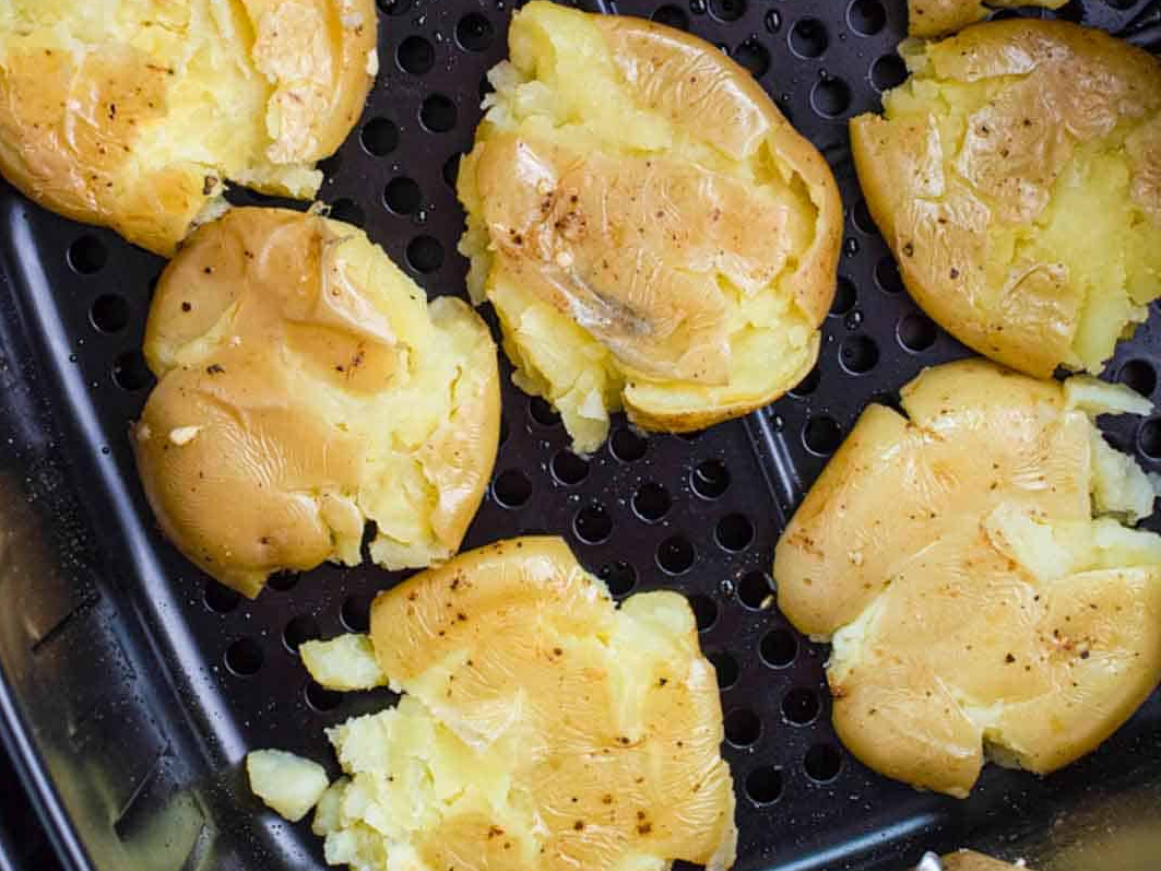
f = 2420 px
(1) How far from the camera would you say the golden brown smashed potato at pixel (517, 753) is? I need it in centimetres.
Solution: approximately 38.8 cm
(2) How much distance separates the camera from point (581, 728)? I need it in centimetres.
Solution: approximately 38.7 cm
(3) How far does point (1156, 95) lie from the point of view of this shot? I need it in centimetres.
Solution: approximately 38.9 cm
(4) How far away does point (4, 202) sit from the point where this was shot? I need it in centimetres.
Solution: approximately 39.7 cm
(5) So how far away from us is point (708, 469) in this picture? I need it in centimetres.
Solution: approximately 39.9 cm
